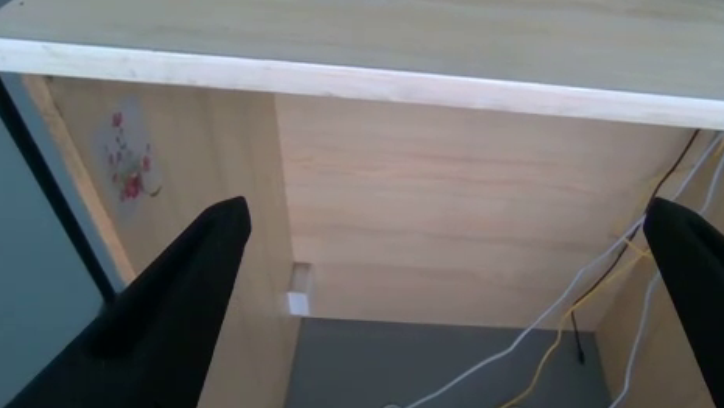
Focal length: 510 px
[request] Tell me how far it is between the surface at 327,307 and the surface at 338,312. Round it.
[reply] 3 cm
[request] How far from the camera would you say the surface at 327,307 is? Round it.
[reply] 119 cm
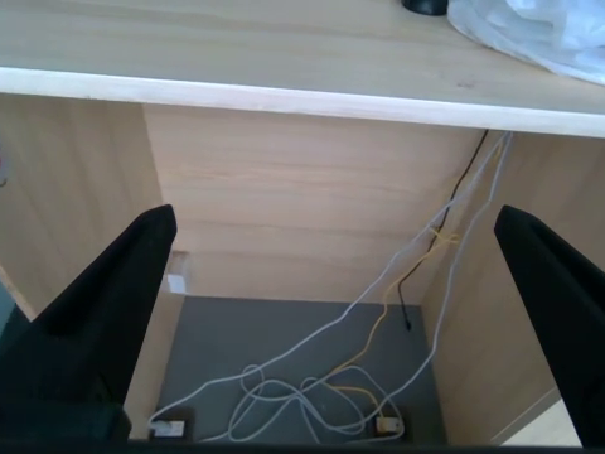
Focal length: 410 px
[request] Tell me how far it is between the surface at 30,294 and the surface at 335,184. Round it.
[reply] 62 cm
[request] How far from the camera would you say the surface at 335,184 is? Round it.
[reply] 95 cm
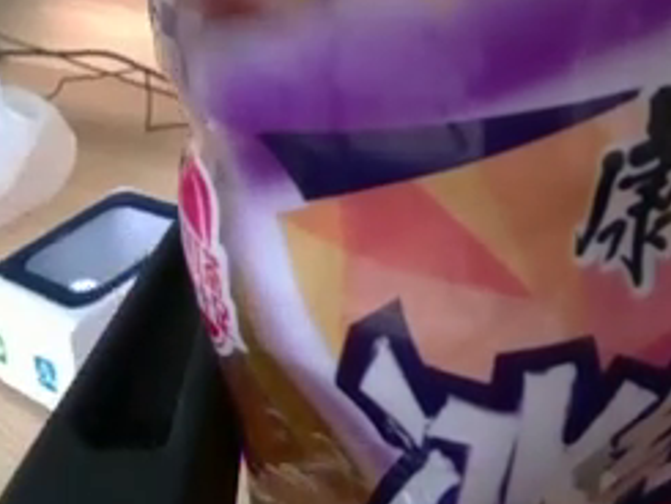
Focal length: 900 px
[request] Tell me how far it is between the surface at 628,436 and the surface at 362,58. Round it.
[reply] 4 cm
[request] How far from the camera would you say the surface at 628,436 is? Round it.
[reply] 7 cm
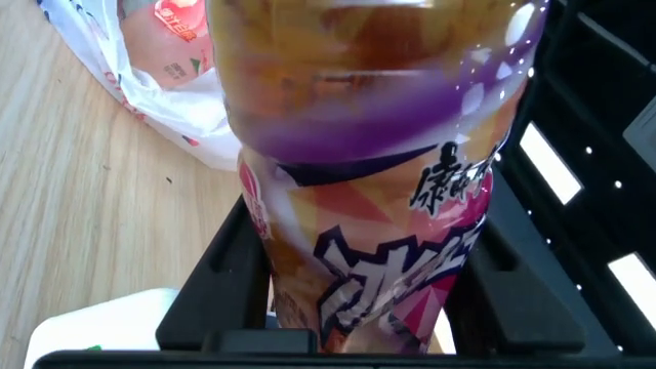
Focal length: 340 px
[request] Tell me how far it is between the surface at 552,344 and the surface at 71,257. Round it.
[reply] 18 cm
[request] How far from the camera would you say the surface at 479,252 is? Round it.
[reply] 8 cm
